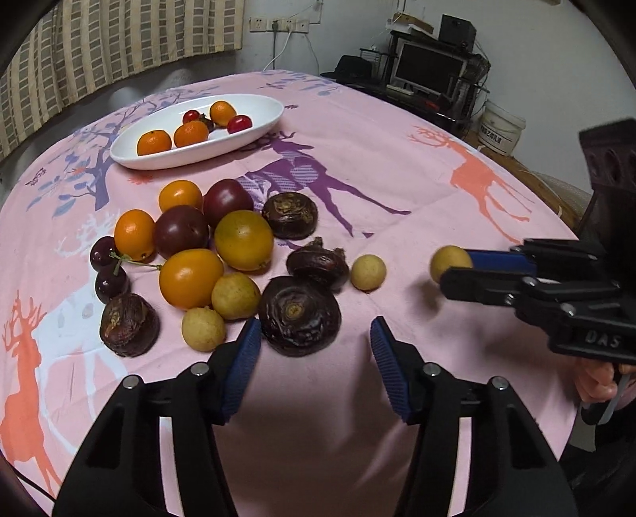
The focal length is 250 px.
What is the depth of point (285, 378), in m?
0.118
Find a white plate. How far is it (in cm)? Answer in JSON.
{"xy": [263, 110], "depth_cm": 32.1}
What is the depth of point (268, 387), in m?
0.113
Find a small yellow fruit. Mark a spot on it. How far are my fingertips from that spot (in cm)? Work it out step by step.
Where the fingertips would meet: at (314, 325), depth: about 13.1 cm
Small yellow fruit: at (369, 268), depth: about 14.7 cm
Forward = object depth - fingertip depth = 14.7 - 13.1 = 1.6 cm
Right of the fingertips: about 3.4 cm
Down from the fingertips: about -3.1 cm
Total distance = sqrt(forward^2 + right^2 + down^2) = sqrt(1.6^2 + 3.4^2 + (-3.1)^2) = 4.9 cm
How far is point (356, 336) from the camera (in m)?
0.136
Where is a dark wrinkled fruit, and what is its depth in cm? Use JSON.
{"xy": [299, 315], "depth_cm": 12.2}
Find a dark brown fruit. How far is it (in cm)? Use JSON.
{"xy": [290, 214], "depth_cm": 17.0}
